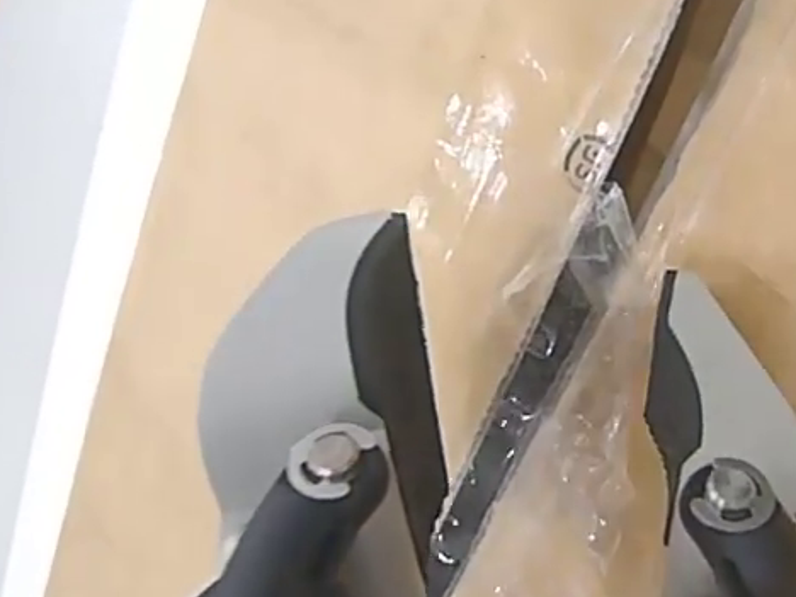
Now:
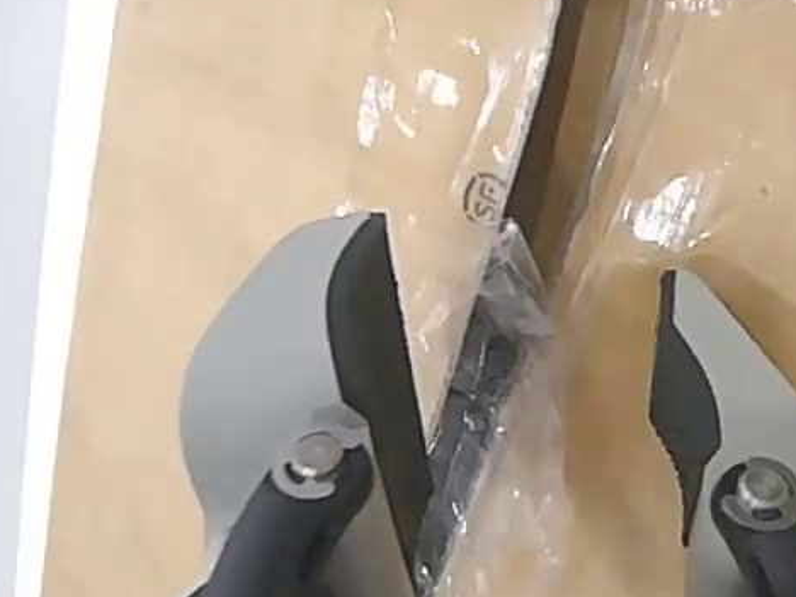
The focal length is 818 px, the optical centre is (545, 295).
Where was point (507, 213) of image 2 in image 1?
[611, 177]
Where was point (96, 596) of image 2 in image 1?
[119, 535]
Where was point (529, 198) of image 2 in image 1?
[628, 165]
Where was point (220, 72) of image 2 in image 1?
[321, 13]
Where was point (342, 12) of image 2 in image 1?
out of view
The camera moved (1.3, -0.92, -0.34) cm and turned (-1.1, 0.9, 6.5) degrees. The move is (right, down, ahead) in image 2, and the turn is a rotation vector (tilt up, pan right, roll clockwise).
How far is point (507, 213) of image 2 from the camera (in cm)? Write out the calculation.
Match in image 1: (611, 177)
Lens distortion: small
Without the rotation = (611, 177) rotated by (1.1, -0.9, -6.5) degrees = (584, 155)
Parallax in x = 584 - 507 = 77 px
Pixels from centre = 584 - 545 = 39 px
Depth = (focal length * move right - pixels from centre * move ahead) / parallax = (818 * 1.3 - 39 * (-0.34)) / 77 = (1063.4 - (-13.26)) / 77 = 1076.66 / 77 = 14.0 cm
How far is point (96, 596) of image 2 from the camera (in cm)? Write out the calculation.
Match in image 1: (119, 535)
Lens distortion: too large to triangulate
Depth: about 22.3 cm
